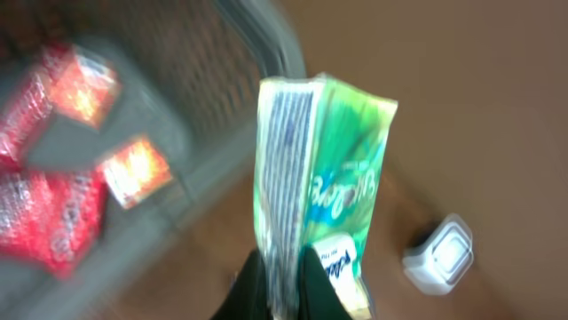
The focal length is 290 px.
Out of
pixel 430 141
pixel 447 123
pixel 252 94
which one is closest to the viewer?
pixel 252 94

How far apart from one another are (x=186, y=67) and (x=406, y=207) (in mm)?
545

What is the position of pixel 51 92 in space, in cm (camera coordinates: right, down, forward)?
(-29.7, -8.6, 36.3)

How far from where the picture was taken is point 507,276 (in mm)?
699

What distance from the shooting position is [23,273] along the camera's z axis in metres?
0.316

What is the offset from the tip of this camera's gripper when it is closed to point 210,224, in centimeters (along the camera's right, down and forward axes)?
(-11.5, 6.6, 35.8)

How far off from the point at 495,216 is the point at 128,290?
684 mm

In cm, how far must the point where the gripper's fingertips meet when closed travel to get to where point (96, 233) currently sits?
32.6

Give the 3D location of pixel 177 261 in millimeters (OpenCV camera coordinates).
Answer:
(-156, 147, 420)

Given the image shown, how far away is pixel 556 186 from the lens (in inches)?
18.62

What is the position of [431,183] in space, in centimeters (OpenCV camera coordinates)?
(32.6, 5.0, 63.6)

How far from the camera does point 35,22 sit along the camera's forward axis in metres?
0.328

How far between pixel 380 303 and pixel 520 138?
38.3 cm

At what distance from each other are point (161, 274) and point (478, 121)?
54.9cm

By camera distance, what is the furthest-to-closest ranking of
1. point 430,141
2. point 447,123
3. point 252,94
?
point 430,141 > point 447,123 > point 252,94

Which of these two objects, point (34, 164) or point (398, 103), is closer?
point (34, 164)

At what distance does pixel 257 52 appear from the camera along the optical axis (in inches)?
9.67

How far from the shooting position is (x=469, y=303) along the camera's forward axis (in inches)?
26.62

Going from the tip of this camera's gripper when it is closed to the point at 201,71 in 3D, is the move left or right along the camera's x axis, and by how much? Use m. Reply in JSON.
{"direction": "left", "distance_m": 0.092}

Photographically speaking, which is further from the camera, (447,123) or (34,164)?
(447,123)

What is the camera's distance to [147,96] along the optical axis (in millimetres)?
418

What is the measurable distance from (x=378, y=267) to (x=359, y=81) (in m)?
0.371

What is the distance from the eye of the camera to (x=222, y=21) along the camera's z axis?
0.252 metres

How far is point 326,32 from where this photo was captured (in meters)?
0.522

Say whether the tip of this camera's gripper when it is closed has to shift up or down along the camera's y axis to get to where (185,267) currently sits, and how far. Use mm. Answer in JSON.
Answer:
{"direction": "down", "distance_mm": 123}

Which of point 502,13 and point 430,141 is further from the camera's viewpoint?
point 430,141

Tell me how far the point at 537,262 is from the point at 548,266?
1.8 cm
